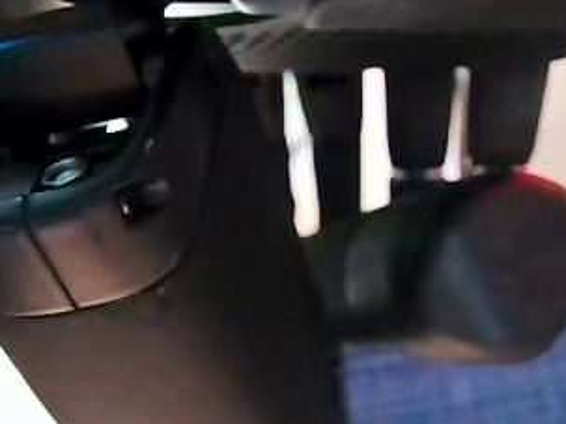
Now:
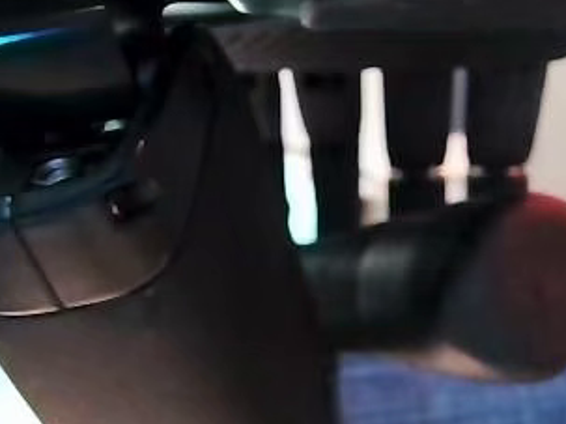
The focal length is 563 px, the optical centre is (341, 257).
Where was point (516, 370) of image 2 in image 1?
on the gripper
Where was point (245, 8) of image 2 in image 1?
on the gripper
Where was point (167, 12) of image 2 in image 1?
on the gripper
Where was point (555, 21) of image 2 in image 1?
on the gripper
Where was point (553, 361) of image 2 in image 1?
on the gripper
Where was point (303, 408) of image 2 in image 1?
on the gripper
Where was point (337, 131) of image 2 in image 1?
moved
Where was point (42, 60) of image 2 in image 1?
on the gripper
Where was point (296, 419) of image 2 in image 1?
on the gripper
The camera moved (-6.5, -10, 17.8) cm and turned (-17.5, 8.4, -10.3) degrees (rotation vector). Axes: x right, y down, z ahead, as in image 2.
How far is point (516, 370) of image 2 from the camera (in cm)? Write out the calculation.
Same point in image 1: it moves with the camera, so can't triangulate
Depth by eye ≈ 9.1 cm
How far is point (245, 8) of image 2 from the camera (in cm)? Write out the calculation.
Same point in image 1: it moves with the camera, so can't triangulate
Depth by eye ≈ 5.9 cm
